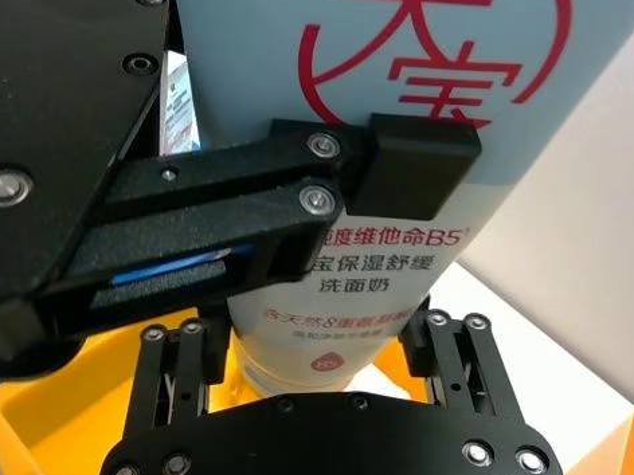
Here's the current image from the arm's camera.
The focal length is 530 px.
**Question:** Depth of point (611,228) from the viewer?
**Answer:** Along the camera's viewing axis, point (611,228) is 420 millimetres out.

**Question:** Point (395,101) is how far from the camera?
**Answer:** The camera depth at point (395,101) is 83 millimetres.

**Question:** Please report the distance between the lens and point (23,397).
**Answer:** Point (23,397) is at a depth of 263 millimetres.

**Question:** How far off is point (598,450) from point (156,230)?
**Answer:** distance from point (156,230) to point (598,450) is roughly 358 millimetres

